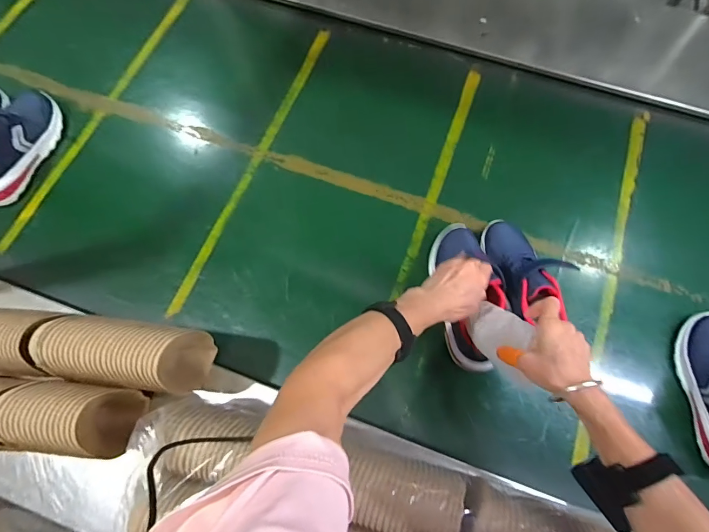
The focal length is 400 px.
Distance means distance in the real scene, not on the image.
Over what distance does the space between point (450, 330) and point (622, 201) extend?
0.42 m

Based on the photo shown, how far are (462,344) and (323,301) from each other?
245mm

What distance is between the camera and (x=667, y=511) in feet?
1.08

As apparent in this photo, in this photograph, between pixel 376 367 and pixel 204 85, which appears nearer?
pixel 376 367

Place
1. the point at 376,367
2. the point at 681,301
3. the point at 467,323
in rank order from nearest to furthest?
the point at 376,367, the point at 467,323, the point at 681,301

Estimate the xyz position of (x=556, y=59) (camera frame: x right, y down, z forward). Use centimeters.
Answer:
(73.1, -74.1, 137.5)

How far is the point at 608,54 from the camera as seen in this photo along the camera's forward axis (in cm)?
120.2

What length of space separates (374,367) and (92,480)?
0.51 m

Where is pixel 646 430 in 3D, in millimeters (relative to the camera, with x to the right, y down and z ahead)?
(461, 260, 592)

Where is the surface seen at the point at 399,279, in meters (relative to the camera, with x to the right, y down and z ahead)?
(0.081, 0.025, 0.694)

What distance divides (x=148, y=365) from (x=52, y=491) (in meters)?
0.27

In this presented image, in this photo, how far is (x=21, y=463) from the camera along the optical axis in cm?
60.8

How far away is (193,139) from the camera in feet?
2.56

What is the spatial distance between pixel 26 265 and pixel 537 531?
2.882 feet

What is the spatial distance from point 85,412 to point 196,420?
0.423 feet

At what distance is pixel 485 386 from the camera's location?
62.5cm

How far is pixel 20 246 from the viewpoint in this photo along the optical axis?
2.510ft

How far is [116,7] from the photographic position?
3.206ft

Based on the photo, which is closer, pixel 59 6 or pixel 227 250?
pixel 227 250

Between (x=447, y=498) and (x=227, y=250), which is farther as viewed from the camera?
(x=227, y=250)

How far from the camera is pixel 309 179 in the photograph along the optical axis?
0.76 meters

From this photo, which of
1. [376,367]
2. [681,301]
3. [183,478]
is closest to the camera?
[376,367]

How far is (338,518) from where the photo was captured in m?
0.23
